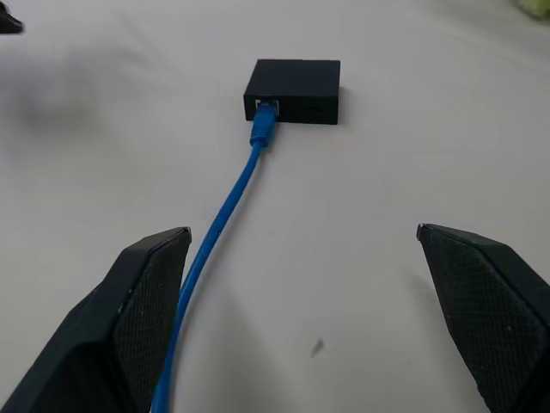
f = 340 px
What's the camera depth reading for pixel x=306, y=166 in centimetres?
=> 17.6cm
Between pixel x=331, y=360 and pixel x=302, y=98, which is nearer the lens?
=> pixel x=331, y=360
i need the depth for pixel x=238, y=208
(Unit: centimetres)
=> 15.8cm
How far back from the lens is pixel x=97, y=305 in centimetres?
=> 6.2cm
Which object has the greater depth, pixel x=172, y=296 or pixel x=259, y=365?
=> pixel x=259, y=365
